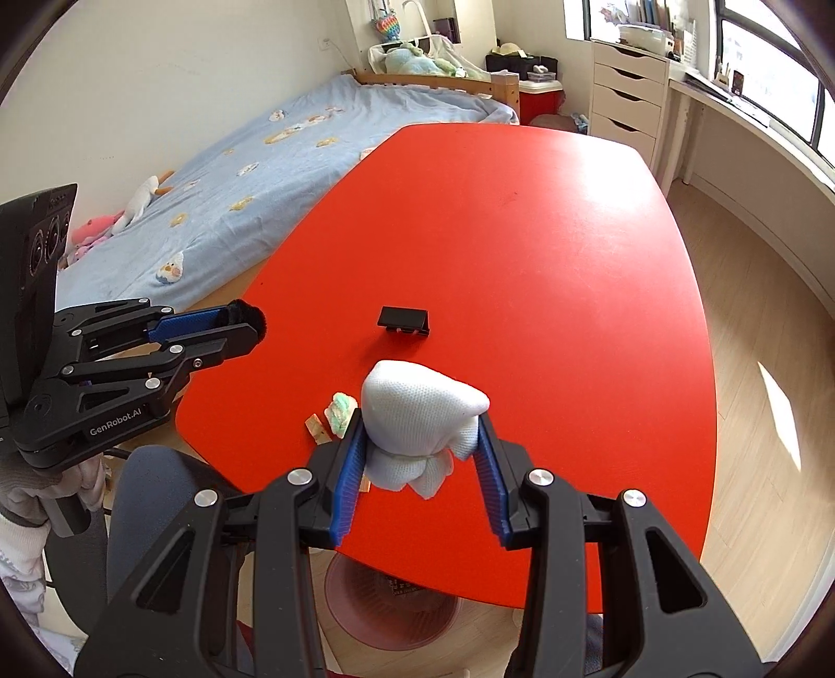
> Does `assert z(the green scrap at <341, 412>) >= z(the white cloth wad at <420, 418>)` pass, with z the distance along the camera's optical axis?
yes
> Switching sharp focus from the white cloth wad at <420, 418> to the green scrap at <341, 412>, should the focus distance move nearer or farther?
farther
